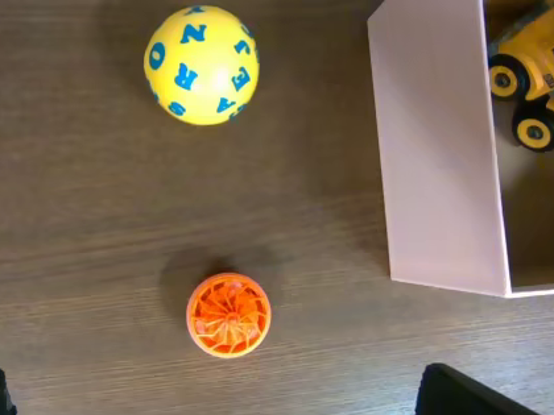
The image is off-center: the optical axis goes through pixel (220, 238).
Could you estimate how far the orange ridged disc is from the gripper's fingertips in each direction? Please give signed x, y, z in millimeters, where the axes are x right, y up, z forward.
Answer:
6, -13, 162
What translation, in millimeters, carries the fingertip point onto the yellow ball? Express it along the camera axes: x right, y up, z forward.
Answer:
-9, 130, 128
